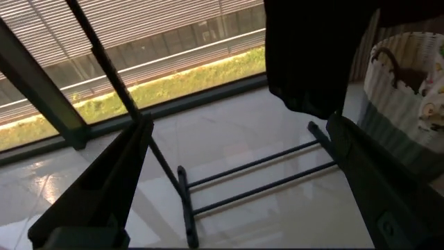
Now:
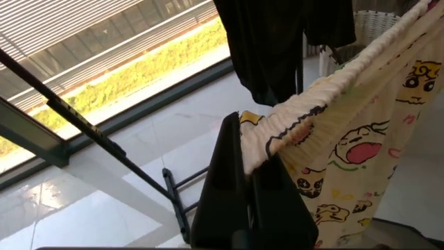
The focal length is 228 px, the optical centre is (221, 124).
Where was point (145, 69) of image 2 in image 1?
[171, 88]
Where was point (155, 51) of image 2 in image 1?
[184, 73]
